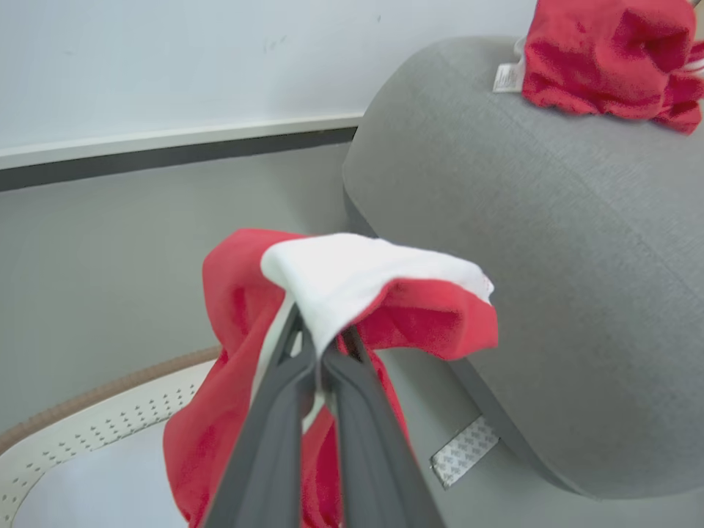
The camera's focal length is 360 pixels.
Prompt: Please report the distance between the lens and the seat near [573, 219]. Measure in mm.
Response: around 347 millimetres

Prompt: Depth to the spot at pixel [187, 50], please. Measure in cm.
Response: around 49.2 centimetres

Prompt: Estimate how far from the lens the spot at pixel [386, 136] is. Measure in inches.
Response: around 18.7 inches

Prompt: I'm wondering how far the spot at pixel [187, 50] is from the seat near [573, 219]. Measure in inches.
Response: around 20.8 inches

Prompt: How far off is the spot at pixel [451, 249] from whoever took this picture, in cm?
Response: around 43.1 centimetres

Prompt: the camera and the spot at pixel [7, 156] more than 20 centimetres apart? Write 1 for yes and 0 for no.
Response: 1

